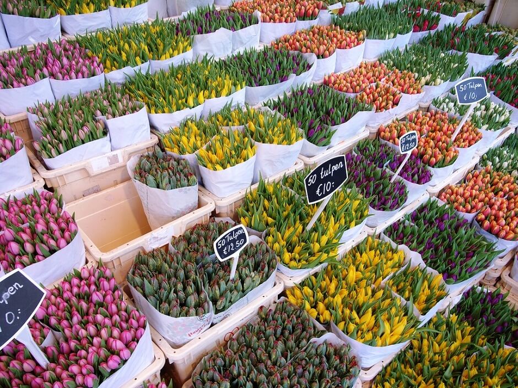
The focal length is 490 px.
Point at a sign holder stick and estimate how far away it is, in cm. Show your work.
Pixel: (318, 212)
Endpoints: (306, 230), (333, 192)
Size in the image = sqrt((333 - 306)**2 + (230 - 192)**2) = 47 px
True size ~ 14.2 cm
Distance from the camera = focal length * true size / size in the image = 490 * 14.2 / 47 = 148.0 cm
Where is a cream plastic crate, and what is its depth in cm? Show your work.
Pixel: (126, 226)
Endpoints: (80, 229), (208, 220)
Size in the image = sqrt((208 - 80)**2 + (229 - 220)**2) = 128 px
True size ~ 46.0 cm
Distance from the camera = focal length * true size / size in the image = 490 * 46.0 / 128 = 176.1 cm
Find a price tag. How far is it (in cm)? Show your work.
Pixel: (324, 183)
Endpoints: (306, 229), (340, 155)
Size in the image = sqrt((340 - 306)**2 + (229 - 155)**2) = 81 px
True size ~ 24.6 cm
Distance from the camera = focal length * true size / size in the image = 490 * 24.6 / 81 = 148.8 cm
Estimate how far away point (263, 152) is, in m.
1.731
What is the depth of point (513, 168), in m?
2.219
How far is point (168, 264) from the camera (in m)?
1.448
